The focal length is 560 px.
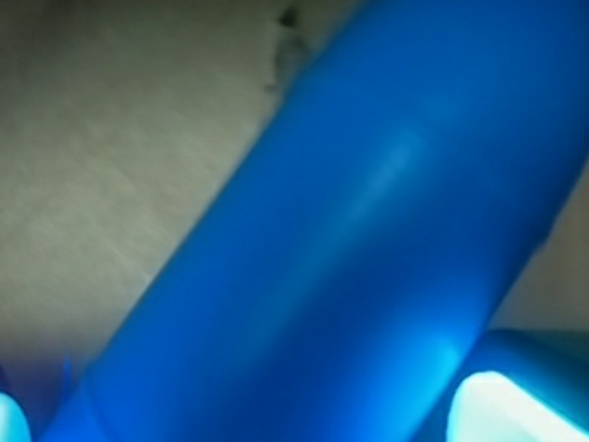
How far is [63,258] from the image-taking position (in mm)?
90

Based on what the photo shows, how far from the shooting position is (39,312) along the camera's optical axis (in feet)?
0.29

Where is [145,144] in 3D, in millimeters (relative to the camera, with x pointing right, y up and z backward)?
(-25, 13, -92)

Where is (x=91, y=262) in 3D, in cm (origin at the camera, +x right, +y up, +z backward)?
(-3.4, -0.7, -9.0)

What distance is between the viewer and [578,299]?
9.6cm

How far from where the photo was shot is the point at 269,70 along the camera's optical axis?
3.70 inches

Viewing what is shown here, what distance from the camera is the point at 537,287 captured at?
3.80 inches

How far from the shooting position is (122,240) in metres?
0.09

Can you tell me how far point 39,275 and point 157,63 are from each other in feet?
0.14

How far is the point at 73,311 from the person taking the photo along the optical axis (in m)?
0.09

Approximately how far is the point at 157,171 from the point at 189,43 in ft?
0.08

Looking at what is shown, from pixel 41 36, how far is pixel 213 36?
31mm

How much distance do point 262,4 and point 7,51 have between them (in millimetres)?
46

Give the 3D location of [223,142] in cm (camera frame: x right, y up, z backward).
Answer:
(-1.2, 1.3, -9.3)

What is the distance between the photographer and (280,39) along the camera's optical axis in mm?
94

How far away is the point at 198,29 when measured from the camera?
0.308ft
